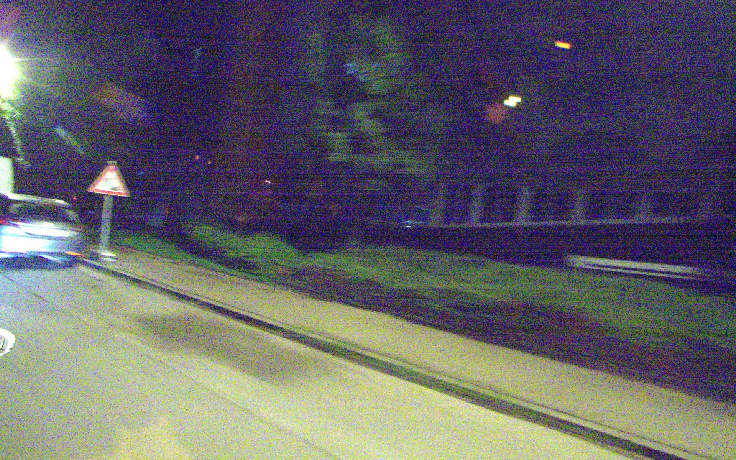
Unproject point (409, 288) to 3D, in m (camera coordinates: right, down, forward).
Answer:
(0.92, 1.07, 8.75)

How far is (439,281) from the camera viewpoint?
28.8 ft

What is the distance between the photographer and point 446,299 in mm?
8073

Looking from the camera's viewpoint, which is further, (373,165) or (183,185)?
(183,185)

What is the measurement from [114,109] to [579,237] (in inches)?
822

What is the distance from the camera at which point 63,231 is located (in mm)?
7917

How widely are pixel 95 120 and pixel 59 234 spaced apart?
1041 cm

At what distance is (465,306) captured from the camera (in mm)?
7812

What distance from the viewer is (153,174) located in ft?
57.2

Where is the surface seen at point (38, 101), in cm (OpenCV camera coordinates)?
(-1568, -630, 1789)

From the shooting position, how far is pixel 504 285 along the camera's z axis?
27.6 feet

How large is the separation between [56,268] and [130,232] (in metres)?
9.62

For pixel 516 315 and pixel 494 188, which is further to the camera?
pixel 494 188

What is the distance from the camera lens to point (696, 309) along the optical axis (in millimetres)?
6995

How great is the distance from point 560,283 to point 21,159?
27.3m

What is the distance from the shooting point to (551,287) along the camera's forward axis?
7.83 m

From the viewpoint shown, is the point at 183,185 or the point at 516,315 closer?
the point at 516,315

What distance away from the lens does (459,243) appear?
2115cm

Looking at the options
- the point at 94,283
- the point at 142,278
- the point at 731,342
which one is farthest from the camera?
the point at 142,278

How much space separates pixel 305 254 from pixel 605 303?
26.3 ft

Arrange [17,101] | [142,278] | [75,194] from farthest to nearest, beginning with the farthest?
[17,101], [75,194], [142,278]

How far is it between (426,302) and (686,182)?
14204 millimetres

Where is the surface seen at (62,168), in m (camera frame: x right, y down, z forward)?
(-13.48, -3.03, 16.60)
